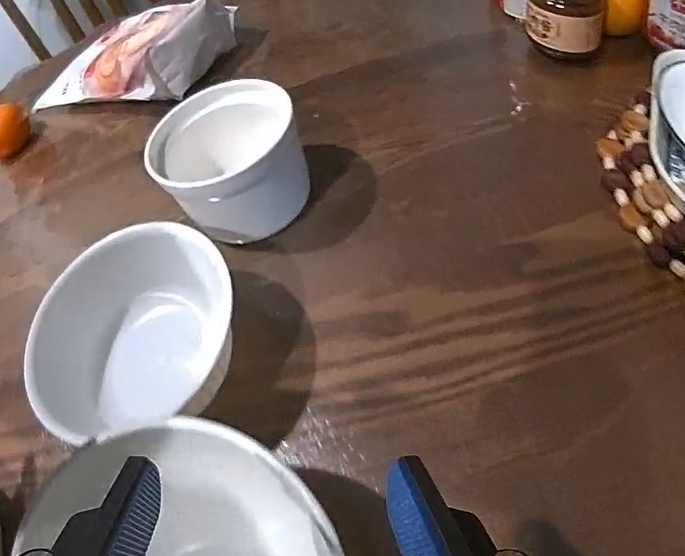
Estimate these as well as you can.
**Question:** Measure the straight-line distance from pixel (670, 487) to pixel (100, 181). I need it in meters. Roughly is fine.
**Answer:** 0.42

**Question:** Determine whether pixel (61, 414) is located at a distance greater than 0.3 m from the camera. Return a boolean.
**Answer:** False

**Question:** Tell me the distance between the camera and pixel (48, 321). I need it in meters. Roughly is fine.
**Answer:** 0.22

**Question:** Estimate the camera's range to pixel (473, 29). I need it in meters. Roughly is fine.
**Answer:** 0.37

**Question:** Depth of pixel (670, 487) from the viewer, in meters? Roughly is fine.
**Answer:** 0.17

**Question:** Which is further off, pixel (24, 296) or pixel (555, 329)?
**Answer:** pixel (24, 296)

